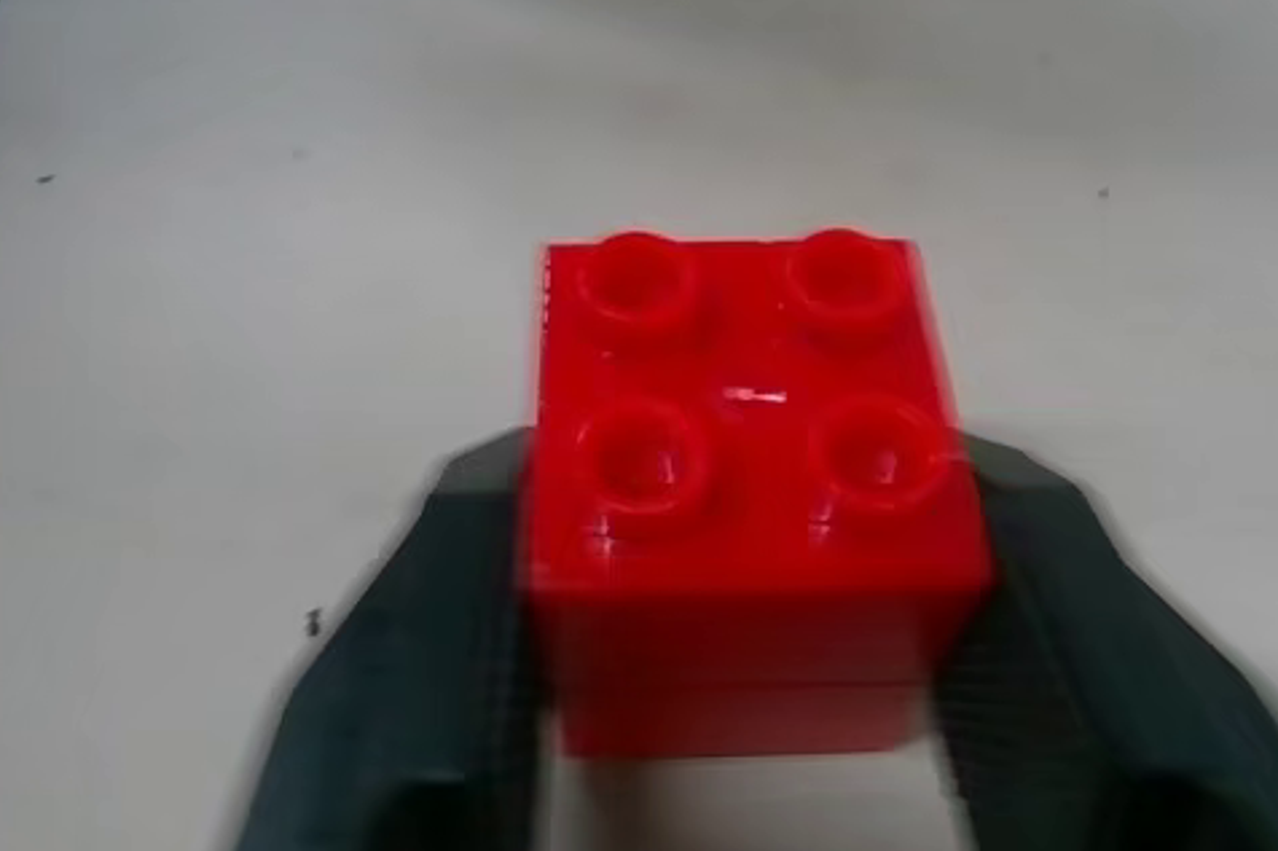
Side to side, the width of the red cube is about 3.1 cm.
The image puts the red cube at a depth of 7.0 cm.
